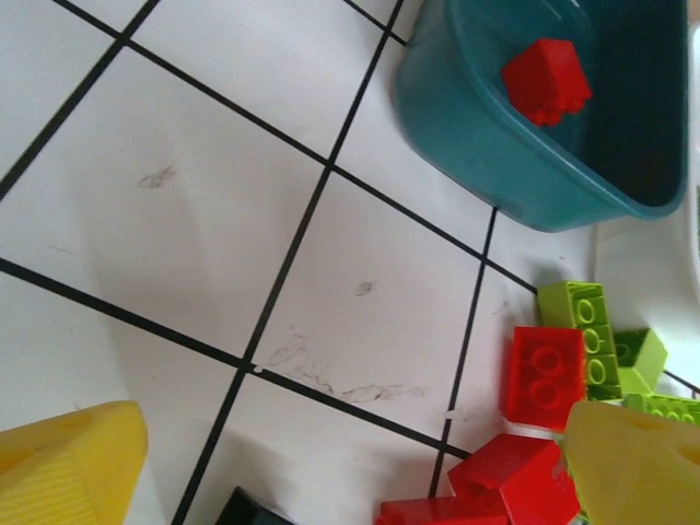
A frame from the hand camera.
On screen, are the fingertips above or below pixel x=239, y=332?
Below.

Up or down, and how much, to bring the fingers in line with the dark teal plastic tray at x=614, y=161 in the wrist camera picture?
Up by 1.2 cm.

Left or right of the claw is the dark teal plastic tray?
Right.

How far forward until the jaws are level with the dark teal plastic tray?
19.9 cm.

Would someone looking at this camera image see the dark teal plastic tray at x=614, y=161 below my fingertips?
No.

